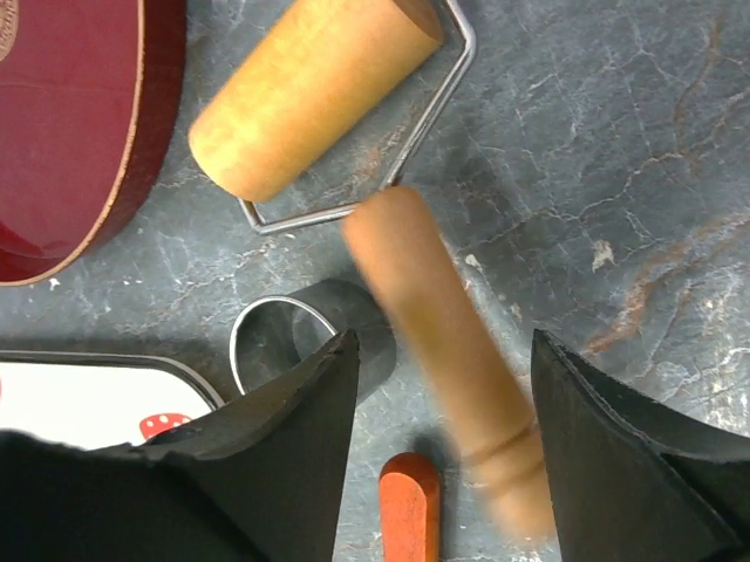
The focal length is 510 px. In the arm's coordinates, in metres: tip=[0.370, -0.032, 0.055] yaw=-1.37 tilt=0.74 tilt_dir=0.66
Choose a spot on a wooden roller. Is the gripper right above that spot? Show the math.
Wooden roller: at (343, 47)
Spot straight below the gripper: (462, 327)
Error right in the image ≈ -0.037 m
Error up in the image ≈ 0.085 m
Image right, in the arm's axes = (cos(yaw), sin(yaw)) = (cos(-1.37), sin(-1.37)) = (0.199, -0.980)
Image up, in the arm's axes = (-sin(yaw), cos(yaw)) = (0.980, 0.199)
Move = error right × image right + error up × image up = -0.037 × (0.199, -0.980) + 0.085 × (0.980, 0.199) = (0.076, 0.053) m
Goal = tip + move = (0.370, -0.032) + (0.076, 0.053) = (0.446, 0.021) m
Length of the move = √(0.076² + 0.053²) = 0.093 m
Lined up (within 0.02 m)? 0.093 ≥ 0.02, so no
